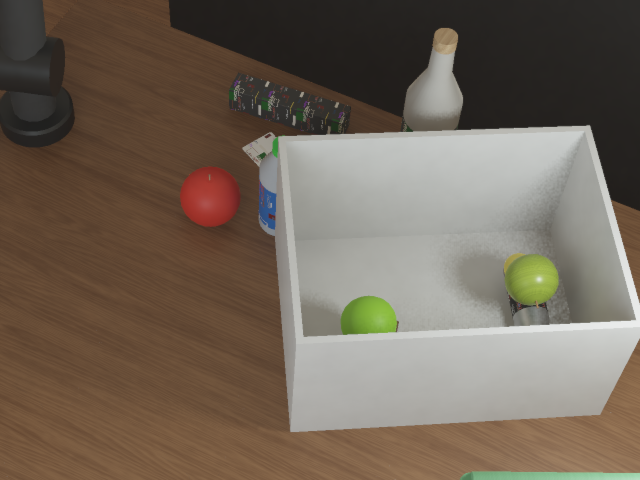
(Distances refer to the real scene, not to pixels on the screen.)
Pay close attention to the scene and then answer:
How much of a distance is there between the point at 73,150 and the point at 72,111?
5.8cm

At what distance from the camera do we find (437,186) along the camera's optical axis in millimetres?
1626

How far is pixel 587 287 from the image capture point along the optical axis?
1.57 m

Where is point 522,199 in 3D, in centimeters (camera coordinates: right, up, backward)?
(27.7, 5.5, -166.8)

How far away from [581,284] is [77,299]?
668mm

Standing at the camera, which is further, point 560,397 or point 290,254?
point 560,397

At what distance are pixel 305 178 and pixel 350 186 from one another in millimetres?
64

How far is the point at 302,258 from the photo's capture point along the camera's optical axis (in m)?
1.69

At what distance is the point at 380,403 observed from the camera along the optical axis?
1.49 meters

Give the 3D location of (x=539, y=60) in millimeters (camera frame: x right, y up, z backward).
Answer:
(361, 295, -2004)

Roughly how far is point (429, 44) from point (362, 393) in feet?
2.70

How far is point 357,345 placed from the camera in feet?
4.50

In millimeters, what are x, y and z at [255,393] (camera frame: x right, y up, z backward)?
(-83, -197, -1564)

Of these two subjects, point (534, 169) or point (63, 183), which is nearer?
point (534, 169)

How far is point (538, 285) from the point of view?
1.53 meters

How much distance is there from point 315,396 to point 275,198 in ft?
1.00

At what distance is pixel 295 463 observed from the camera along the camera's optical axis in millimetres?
1511

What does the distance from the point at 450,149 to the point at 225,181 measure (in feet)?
1.04

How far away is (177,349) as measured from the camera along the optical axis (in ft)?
5.24

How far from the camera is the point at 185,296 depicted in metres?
1.64

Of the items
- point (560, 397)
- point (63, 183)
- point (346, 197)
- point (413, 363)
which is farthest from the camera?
point (63, 183)

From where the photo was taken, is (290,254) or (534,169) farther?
(534,169)

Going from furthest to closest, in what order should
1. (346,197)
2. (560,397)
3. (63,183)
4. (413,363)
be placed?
1. (63,183)
2. (346,197)
3. (560,397)
4. (413,363)
